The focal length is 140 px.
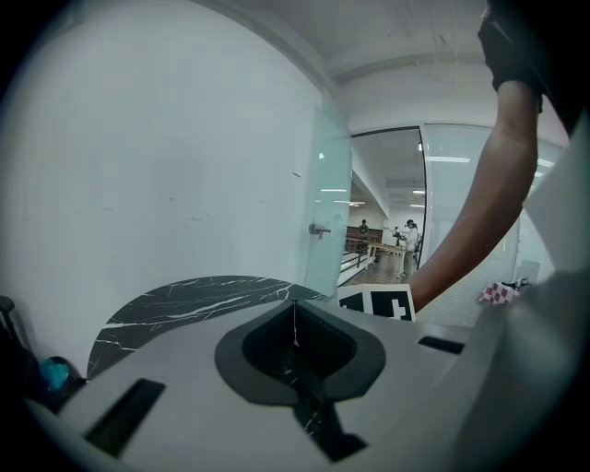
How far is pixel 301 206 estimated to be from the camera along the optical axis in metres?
1.080

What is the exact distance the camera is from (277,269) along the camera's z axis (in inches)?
38.02

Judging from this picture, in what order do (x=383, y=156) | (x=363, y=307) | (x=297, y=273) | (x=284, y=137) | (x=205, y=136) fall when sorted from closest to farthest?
(x=363, y=307) → (x=205, y=136) → (x=284, y=137) → (x=297, y=273) → (x=383, y=156)

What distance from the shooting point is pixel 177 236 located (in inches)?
20.17

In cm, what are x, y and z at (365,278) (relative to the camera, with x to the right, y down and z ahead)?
(167.3, 103.7, 293.9)

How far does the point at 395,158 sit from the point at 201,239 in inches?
141.16

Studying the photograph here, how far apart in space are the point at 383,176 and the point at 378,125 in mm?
2467

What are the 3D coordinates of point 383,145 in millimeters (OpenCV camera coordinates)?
(1730, -1705, 2118)

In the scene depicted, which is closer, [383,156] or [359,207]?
[383,156]

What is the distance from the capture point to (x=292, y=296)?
0.567 m

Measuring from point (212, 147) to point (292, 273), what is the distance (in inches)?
38.86

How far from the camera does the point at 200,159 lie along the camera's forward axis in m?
0.537

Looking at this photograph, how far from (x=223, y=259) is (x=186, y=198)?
35.1cm

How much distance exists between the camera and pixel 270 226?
891 millimetres

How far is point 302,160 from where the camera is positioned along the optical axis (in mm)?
1028

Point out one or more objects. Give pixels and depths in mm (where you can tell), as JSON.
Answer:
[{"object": "table", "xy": [185, 305], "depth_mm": 366}, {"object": "glass partition", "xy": [327, 213]}]

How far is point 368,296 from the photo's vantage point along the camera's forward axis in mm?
112

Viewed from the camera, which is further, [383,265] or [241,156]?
[383,265]
